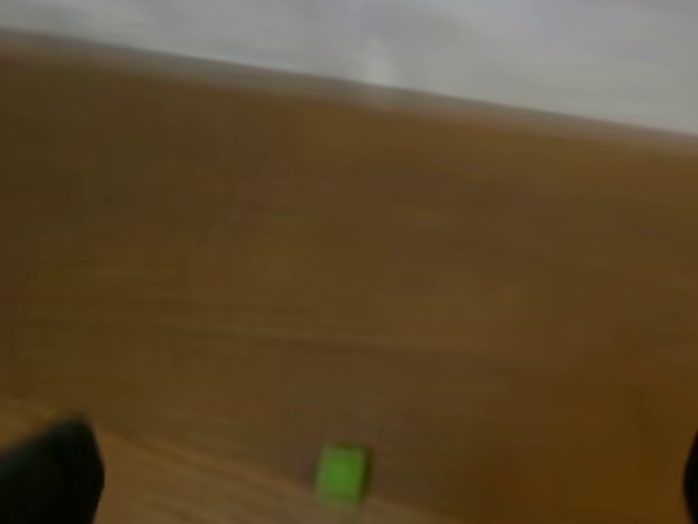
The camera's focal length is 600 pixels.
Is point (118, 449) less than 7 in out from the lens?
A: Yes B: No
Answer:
B
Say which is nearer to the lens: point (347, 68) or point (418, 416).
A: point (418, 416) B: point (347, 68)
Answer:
A
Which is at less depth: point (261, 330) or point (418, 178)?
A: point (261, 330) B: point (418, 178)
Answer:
A
